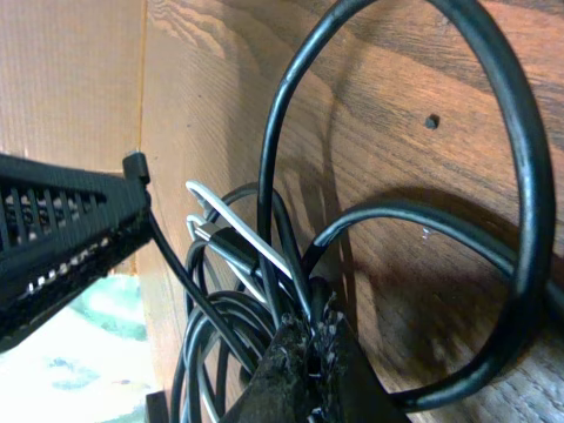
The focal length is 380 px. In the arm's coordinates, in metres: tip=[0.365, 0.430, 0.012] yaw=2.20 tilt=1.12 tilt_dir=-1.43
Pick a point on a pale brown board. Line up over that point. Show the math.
Pale brown board: at (395, 74)
Where the gripper would land: (374, 337)
Gap right in the image: about 0.010 m
Gap up in the image: about 0.070 m
Image right, in the arm's axes = (cos(yaw), sin(yaw)) = (cos(2.20), sin(2.20)) = (-0.589, 0.808)
Image up, in the arm's axes = (-sin(yaw), cos(yaw)) = (-0.808, -0.589)
Move = gap right * image right + gap up * image up = 0.010 * (-0.589, 0.808) + 0.070 * (-0.808, -0.589) = (-0.062, -0.033) m
Goal = tip + move = (0.365, 0.430) + (-0.062, -0.033) = (0.303, 0.397) m
Length of the move = sqrt((-0.062)^2 + (-0.033)^2) = 0.070 m
Lined up before moving (within 0.02 m)? 0.070 >= 0.02, so no
